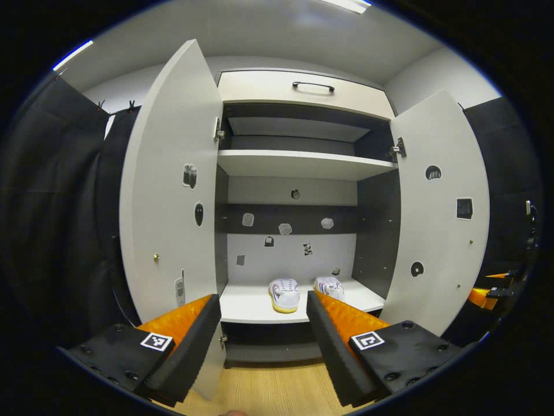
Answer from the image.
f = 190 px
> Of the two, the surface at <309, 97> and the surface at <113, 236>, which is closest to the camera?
the surface at <309, 97>
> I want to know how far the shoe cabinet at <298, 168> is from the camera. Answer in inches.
20.1 in
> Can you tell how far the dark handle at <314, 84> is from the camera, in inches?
15.5 in
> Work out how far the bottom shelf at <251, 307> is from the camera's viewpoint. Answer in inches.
18.0 in
